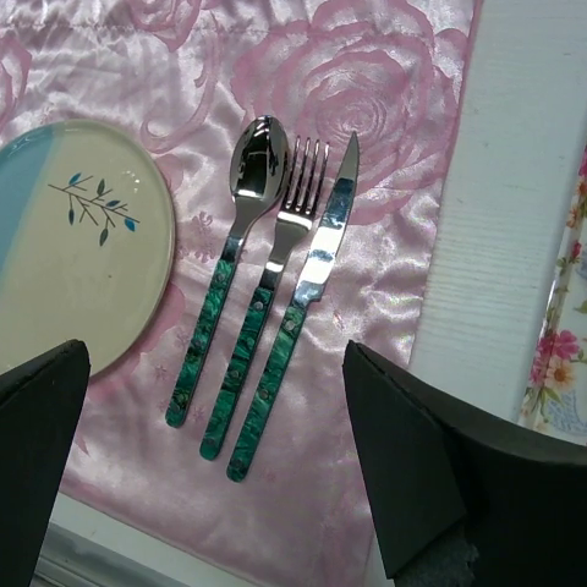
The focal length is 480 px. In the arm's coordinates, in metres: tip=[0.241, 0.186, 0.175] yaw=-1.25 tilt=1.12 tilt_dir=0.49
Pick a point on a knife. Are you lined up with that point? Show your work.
Knife: pixel (278, 355)
Spot straight below the gripper: (310, 376)
Error right in the picture ≈ -0.020 m
Error up in the picture ≈ 0.013 m
Picture right, in the arm's axes = (cos(yaw), sin(yaw)) = (cos(-1.25), sin(-1.25)) = (0.315, -0.949)
Picture up, in the arm's axes = (-sin(yaw), cos(yaw)) = (0.949, 0.315)
Move = error right · picture right + error up · picture up = -0.020 · (0.315, -0.949) + 0.013 · (0.949, 0.315) = (0.006, 0.023) m
New position = tip + move = (0.241, 0.186) + (0.006, 0.023) = (0.247, 0.209) m
Distance to move = √(0.006² + 0.023²) = 0.024 m
Lined up (within 0.02 m)? 0.024 ≥ 0.02, so no
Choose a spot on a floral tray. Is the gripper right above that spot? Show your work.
Floral tray: pixel (575, 355)
Spot straight below the gripper: (310, 376)
Error right in the picture ≈ 0.143 m
Error up in the picture ≈ 0.009 m
Picture right, in the arm's axes = (cos(yaw), sin(yaw)) = (cos(-1.25), sin(-1.25)) = (0.315, -0.949)
Picture up, in the arm's axes = (-sin(yaw), cos(yaw)) = (0.949, 0.315)
Move = error right · picture right + error up · picture up = 0.143 · (0.315, -0.949) + 0.009 · (0.949, 0.315) = (0.054, -0.133) m
New position = tip + move = (0.241, 0.186) + (0.054, -0.133) = (0.295, 0.053) m
Distance to move = √(0.054² + (-0.133)²) = 0.144 m
Lined up (within 0.02 m)? 0.144 ≥ 0.02, so no
